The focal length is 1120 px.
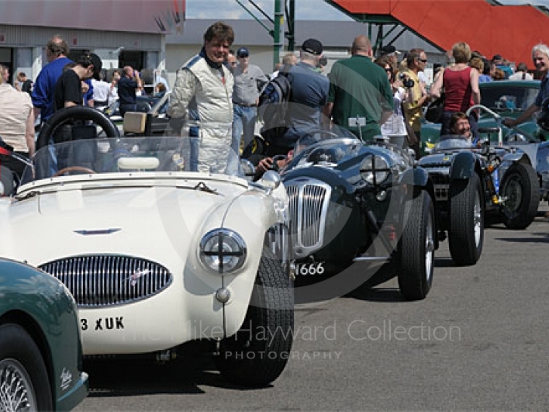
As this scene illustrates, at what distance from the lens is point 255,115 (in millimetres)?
15567

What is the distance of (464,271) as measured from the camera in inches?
370

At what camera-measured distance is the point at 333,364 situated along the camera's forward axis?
6270 mm

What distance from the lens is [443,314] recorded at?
25.0ft

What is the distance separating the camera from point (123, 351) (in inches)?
217

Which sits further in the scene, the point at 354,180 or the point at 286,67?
the point at 286,67

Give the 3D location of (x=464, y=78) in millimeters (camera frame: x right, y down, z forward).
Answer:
(2244, -1499, 13225)

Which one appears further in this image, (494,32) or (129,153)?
(494,32)

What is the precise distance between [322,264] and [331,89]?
136 inches

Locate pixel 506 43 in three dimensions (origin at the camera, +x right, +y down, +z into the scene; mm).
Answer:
(7672, -5354, 37038)

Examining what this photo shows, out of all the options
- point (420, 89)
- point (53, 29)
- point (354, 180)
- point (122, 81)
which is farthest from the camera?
point (53, 29)

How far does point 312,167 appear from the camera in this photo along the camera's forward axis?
8.20 metres

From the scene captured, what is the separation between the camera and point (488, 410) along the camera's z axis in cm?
530

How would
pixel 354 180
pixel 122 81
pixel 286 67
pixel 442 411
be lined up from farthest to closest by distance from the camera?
pixel 122 81 → pixel 286 67 → pixel 354 180 → pixel 442 411

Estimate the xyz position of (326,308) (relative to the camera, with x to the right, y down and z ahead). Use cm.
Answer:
(37, 72, 795)

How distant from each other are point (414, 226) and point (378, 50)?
2562 cm

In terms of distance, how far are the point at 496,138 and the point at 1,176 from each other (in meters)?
7.16

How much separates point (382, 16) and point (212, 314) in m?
28.3

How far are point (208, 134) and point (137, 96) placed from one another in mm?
14920

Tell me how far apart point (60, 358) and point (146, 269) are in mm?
1100

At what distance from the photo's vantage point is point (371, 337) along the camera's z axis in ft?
22.9

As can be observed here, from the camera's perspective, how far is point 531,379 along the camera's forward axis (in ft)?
19.3

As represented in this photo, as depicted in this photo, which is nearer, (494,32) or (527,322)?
(527,322)
